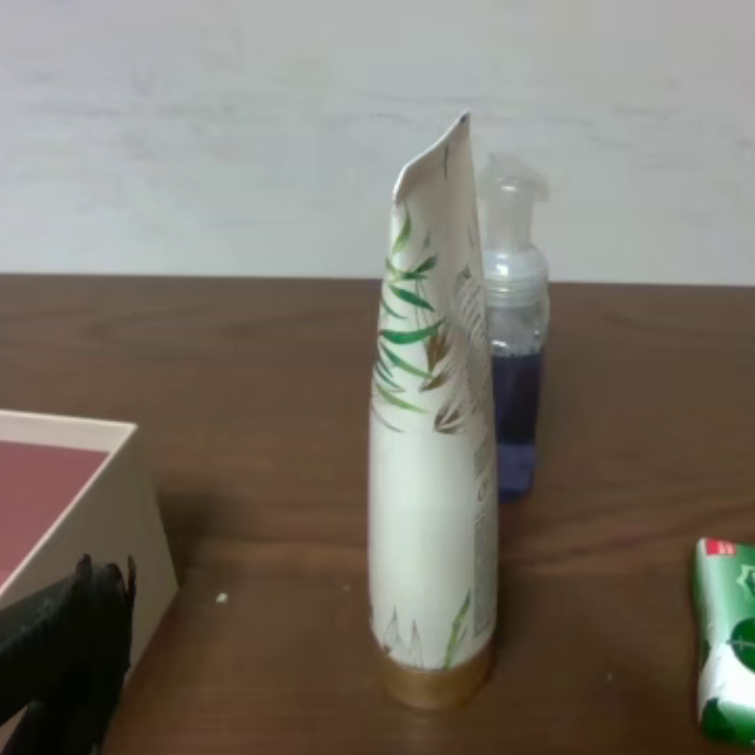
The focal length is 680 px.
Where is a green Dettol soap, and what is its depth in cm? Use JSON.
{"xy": [749, 579], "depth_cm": 29.1}
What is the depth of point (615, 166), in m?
0.567
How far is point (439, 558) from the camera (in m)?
0.223
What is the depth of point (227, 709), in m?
0.259
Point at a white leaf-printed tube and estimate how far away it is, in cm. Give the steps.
Pixel: (433, 433)
Edge pixels: (372, 412), (491, 412)
Size in pixels = 491 − 372 = 119 px
Physical size ≈ 3.8 cm
Depth = focal length × physical size / size in pixels = 680 × 3.8 / 119 = 21.7 cm
